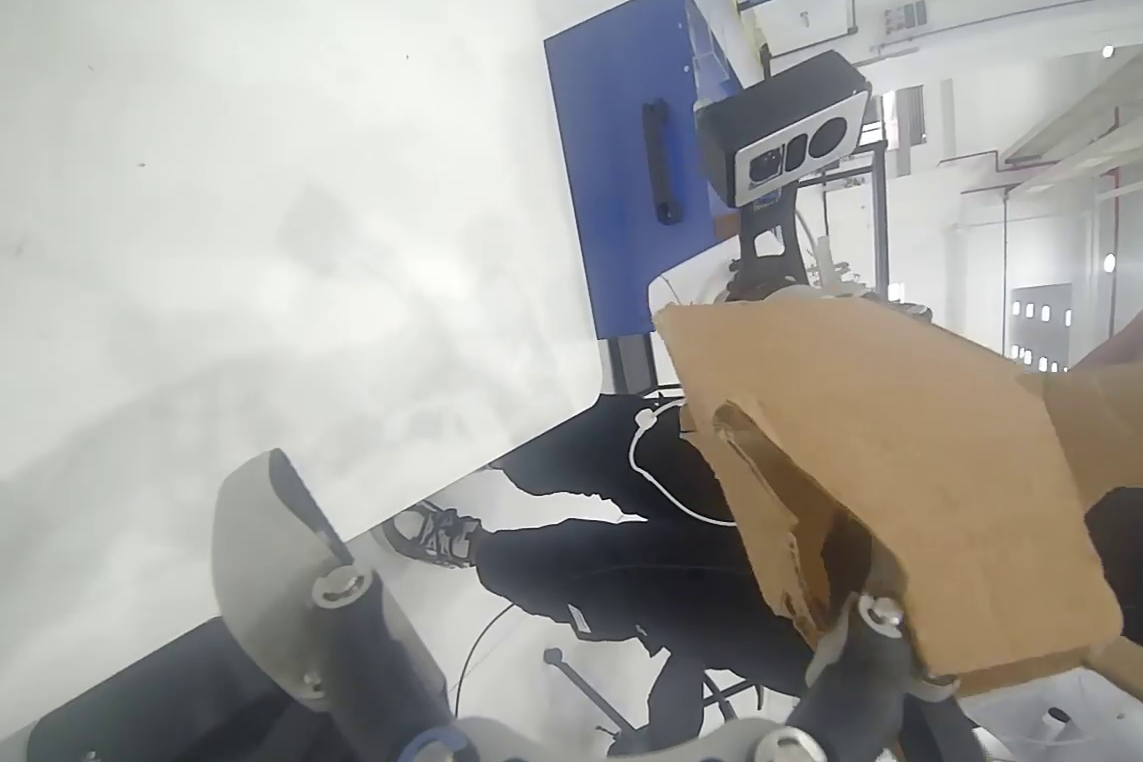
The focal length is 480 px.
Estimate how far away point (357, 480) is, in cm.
32.5
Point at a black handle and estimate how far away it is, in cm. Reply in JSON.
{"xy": [655, 116], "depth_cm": 57.1}
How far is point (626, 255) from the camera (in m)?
0.623
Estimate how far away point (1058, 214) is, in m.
5.799
